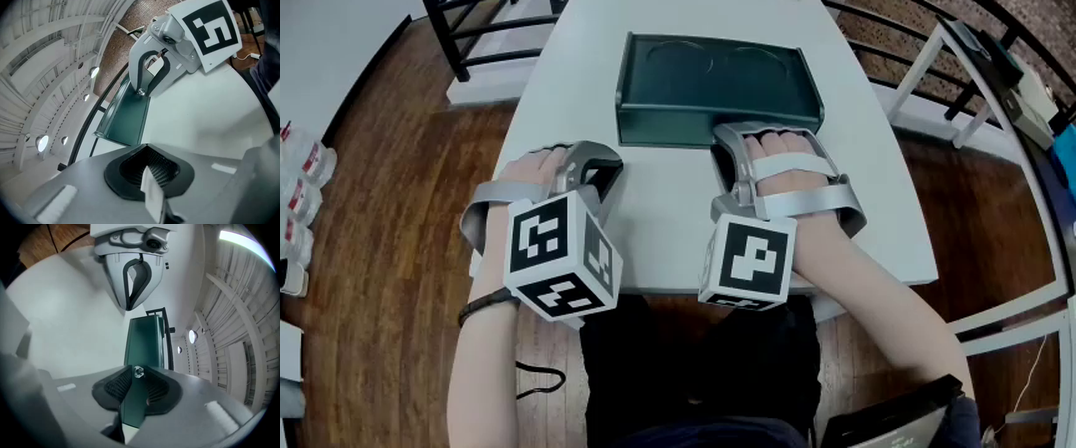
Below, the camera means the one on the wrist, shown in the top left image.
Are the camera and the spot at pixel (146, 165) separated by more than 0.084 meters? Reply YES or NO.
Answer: YES.
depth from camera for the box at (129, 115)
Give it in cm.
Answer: The depth is 13.7 centimeters.
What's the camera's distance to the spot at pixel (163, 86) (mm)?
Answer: 141 millimeters.
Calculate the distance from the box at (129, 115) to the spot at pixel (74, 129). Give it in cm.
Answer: Around 469.0 centimeters.
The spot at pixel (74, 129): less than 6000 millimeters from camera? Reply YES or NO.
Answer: YES.
